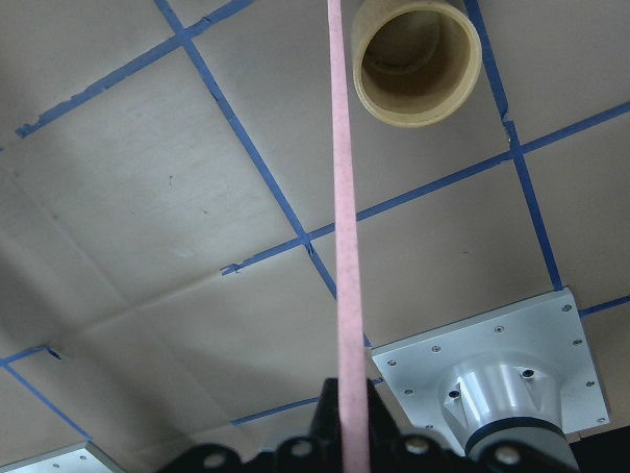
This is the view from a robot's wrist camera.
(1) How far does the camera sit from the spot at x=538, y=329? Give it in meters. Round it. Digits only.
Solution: 0.59
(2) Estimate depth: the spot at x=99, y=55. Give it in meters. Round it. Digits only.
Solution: 0.45
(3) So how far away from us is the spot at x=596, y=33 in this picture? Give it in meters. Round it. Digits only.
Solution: 0.41
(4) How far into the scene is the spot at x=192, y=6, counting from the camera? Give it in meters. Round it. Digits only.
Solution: 0.42
